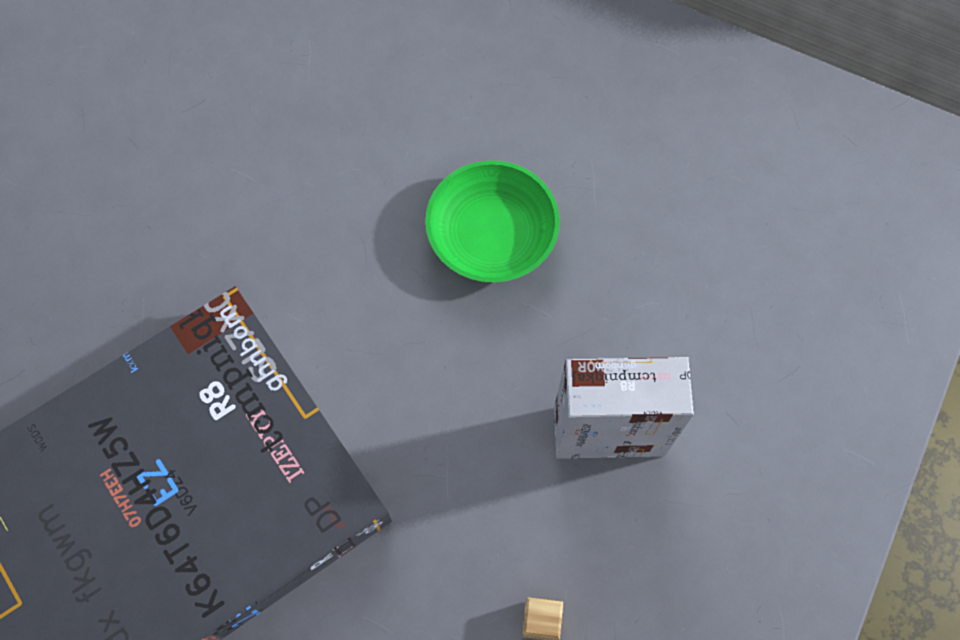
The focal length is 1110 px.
- Quick sanity check: the bowl at x=492, y=221 more than 2000 mm out from the camera?
= No
- How far away does the block at x=542, y=619 sit from the point where this was shot, in millimeters?
= 617
- How far is the box at x=621, y=407 to the surface at x=324, y=501, in millimeters?
= 180
- Is the box at x=621, y=407 further back in the scene than the surface at x=533, y=419?
= No
- Need the farther of the surface at x=237, y=540 and the surface at x=617, y=185 from the camera.
= surface at x=617, y=185
- Please tell me the depth of the surface at x=324, y=501 as seen from the camera. (in millimeters)
= 631
- i need the depth for the surface at x=697, y=379
(in millimeters)
= 688
